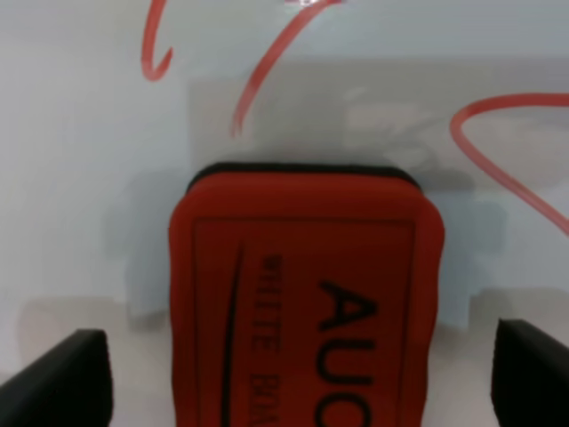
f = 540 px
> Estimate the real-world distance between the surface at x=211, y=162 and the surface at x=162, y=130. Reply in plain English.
Around 0.014 m.
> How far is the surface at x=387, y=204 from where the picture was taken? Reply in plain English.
Close to 0.115 m.
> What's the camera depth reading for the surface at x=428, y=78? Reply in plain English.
It's roughly 0.127 m from the lens.
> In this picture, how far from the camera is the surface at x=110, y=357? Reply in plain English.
It's roughly 0.147 m from the lens.
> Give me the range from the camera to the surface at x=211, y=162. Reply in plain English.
Somewhere near 0.132 m.
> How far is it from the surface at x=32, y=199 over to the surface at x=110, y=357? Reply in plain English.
About 0.046 m, straight-line.
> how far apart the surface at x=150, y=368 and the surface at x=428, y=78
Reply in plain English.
Around 0.104 m.
